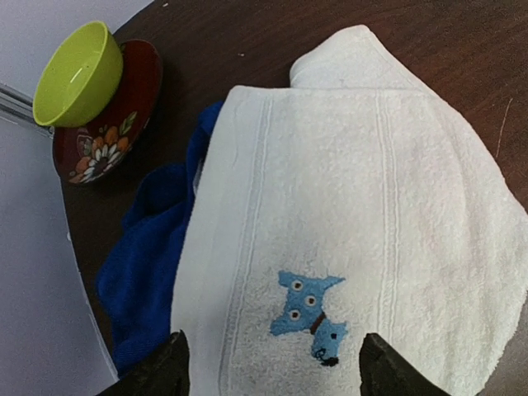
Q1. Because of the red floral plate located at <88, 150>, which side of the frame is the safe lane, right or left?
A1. Right

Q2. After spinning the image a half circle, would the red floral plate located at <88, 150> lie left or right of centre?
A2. Right

